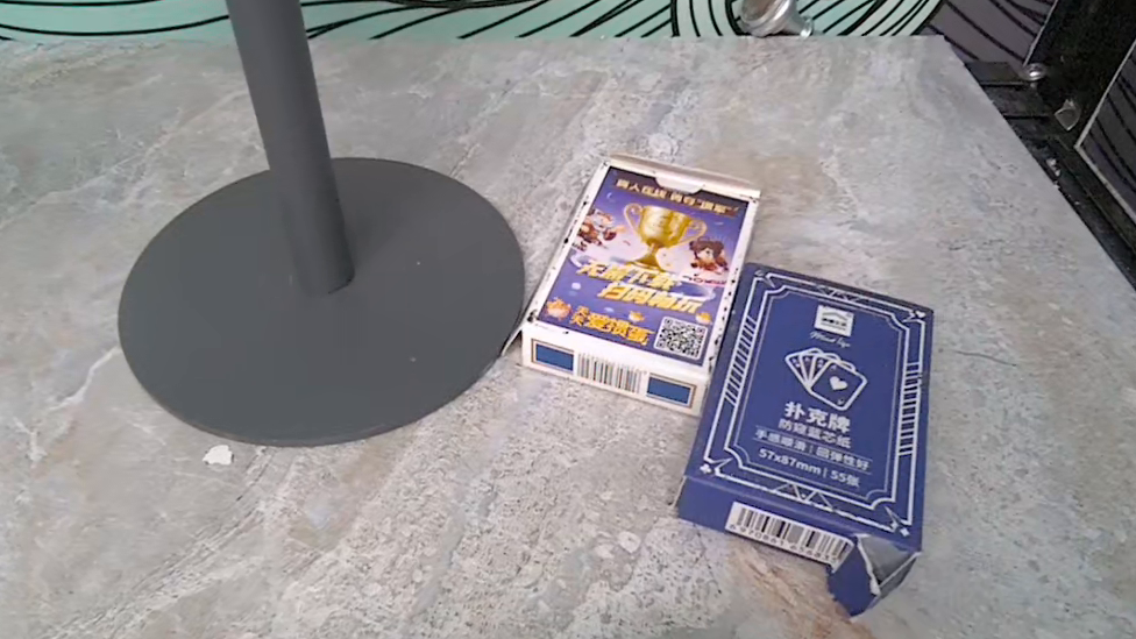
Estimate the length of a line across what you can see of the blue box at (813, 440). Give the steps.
Real size ≈ 6.1 cm
Opposite edges: (702, 411), (924, 469)
Size in the image = √((924 − 702)² + (469 − 411)²) = 229 px
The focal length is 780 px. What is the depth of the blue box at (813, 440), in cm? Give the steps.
Distance = focal length × real size / size in the image = 780 × 6.1 / 229 = 20.8 cm
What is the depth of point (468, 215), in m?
0.306
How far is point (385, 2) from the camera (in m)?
0.409
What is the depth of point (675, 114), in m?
0.362
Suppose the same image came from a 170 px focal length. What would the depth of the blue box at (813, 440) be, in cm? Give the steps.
Distance = focal length × real size / size in the image = 170 × 6.1 / 229 = 4.5 cm
